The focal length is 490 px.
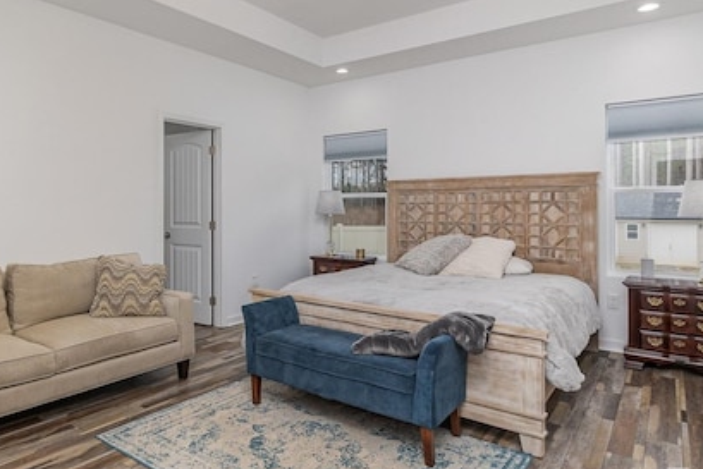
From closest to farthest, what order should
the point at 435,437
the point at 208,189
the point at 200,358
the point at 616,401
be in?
the point at 435,437, the point at 616,401, the point at 200,358, the point at 208,189

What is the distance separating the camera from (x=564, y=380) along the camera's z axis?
2748 millimetres

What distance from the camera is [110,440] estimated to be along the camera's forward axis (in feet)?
8.57

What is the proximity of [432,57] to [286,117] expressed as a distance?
6.04ft

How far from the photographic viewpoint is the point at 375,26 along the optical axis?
489 cm

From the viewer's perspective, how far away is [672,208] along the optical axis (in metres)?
4.36

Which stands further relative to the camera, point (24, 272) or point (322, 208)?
point (322, 208)

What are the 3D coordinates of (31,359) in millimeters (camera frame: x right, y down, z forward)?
(-1826, 714, 2618)

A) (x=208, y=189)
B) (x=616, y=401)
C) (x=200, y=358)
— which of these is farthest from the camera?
(x=208, y=189)

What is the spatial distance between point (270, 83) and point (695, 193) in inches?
161

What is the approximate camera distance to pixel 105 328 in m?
3.08

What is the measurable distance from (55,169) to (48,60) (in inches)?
32.9

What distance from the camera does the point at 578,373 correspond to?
2858 mm

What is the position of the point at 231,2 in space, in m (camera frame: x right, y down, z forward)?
(-1.07, -2.04, 4.05)

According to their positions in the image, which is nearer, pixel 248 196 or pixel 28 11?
pixel 28 11

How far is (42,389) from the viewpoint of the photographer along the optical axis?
2.68 m

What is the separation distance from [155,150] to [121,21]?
3.68 ft

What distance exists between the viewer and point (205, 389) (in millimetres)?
3410

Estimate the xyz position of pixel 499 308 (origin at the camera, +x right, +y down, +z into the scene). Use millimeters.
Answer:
(830, 416, 2969)

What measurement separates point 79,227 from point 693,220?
4981 mm

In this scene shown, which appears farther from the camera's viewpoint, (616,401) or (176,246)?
(176,246)

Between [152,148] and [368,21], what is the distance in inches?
96.9

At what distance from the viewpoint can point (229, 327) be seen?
507 cm
